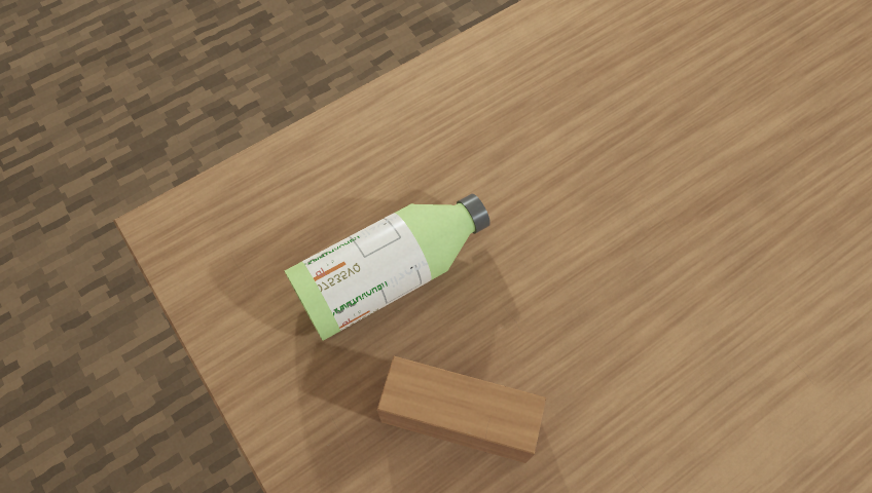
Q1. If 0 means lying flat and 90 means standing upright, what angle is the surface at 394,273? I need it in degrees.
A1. About 44°.

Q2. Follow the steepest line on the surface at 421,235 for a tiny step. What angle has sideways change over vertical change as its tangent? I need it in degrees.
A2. About 76°.

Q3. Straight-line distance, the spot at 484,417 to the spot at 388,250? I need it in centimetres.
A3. About 13.9 cm.

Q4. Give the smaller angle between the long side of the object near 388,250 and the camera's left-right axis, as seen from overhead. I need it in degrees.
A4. About 31°.

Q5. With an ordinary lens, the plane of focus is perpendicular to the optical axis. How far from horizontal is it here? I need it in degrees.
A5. About 25°.

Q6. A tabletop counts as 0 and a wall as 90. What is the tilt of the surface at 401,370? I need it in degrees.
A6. About 0°.

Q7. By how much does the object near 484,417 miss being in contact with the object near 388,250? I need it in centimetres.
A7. About 4.3 cm.

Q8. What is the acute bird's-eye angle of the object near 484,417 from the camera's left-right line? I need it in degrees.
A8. About 15°.

